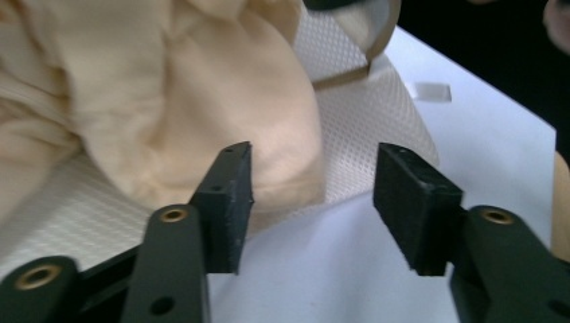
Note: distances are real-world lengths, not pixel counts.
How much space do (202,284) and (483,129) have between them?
0.264 m

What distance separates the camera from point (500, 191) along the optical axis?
0.680ft

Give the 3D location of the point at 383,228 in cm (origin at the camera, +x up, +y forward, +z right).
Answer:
(-3.7, 16.0, 5.5)

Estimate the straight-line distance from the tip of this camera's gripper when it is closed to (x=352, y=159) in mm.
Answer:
72

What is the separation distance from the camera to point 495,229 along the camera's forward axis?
2.53 inches

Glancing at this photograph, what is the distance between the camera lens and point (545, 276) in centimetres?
5.2

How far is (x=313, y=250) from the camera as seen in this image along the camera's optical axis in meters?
0.143

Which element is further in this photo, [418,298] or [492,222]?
[418,298]

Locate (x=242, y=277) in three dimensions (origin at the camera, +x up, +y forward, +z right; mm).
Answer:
(-52, 129, -18)

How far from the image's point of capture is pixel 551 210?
21.6 cm

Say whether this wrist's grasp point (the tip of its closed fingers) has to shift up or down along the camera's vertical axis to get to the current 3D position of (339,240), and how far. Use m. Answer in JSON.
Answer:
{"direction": "down", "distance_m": 0.034}

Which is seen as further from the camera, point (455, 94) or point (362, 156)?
point (455, 94)

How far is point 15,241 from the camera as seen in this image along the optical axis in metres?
0.114

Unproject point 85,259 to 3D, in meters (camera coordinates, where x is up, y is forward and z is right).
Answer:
(-0.039, 0.116, -0.079)

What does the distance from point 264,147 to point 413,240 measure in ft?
0.228

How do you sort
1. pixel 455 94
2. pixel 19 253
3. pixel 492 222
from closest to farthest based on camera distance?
1. pixel 492 222
2. pixel 19 253
3. pixel 455 94

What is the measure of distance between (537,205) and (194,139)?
0.244 m

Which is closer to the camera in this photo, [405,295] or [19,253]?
[19,253]

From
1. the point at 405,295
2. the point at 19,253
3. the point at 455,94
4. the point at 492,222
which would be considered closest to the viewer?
the point at 492,222

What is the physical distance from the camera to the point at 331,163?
17.2cm

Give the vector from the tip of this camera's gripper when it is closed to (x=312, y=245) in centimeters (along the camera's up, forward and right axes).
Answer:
(-3.5, 3.1, 0.4)

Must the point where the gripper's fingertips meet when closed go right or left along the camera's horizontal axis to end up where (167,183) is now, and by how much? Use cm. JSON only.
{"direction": "left", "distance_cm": 5.8}

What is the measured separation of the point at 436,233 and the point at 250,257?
3.39 inches

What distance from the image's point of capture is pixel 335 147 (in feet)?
0.579

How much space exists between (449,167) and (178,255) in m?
0.201

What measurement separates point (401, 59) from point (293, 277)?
21.4 cm

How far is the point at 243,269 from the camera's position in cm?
13.1
